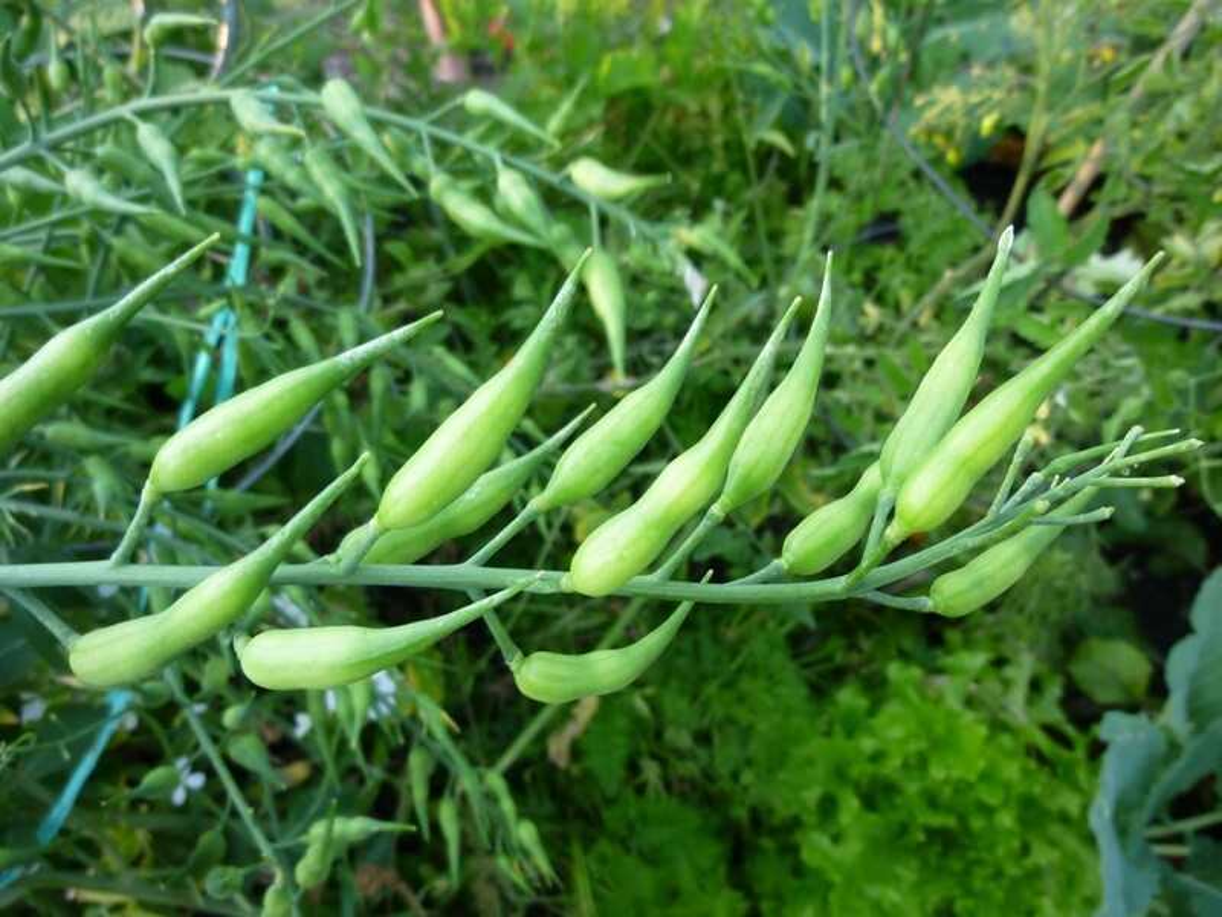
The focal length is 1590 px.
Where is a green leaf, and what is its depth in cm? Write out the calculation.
Position in the image: (1111, 671)
Opposite edges: (1074, 657), (1147, 683)
Apparent size = √((1147 − 1074)² + (683 − 657)²) = 77 px
Physical size ≈ 3.3 cm
Depth = focal length × physical size ÷ apparent size = 1590 × 3.3 ÷ 77 = 68.1 cm
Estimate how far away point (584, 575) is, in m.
0.267
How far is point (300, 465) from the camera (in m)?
0.548
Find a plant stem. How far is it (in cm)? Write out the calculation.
Position in the image: (135, 528)
Opposite edges: (118, 564), (151, 492)
Apparent size = √((151 − 118)² + (564 − 492)²) = 79 px
Physical size ≈ 1.4 cm
Depth = focal length × physical size ÷ apparent size = 1590 × 1.4 ÷ 79 = 28.2 cm
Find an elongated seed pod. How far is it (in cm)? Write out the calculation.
Position in the image: (352, 647)
Opposite edges: (245, 674), (538, 580)
Apparent size = √((538 − 245)² + (674 − 580)²) = 308 px
Physical size ≈ 5.1 cm
Depth = focal length × physical size ÷ apparent size = 1590 × 5.1 ÷ 308 = 26.3 cm
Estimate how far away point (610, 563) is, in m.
0.266
